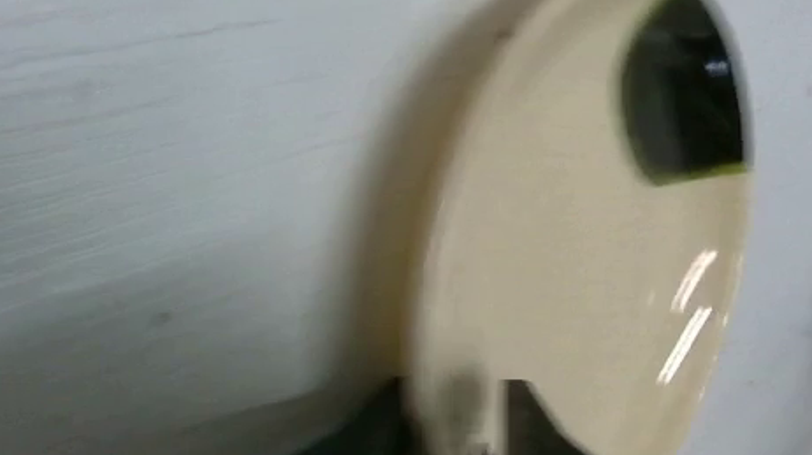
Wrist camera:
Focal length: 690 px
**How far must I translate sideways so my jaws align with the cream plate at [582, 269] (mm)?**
Should be 31 millimeters to the right.

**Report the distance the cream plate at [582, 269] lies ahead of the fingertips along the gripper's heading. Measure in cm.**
Looks like 4.1 centimeters.

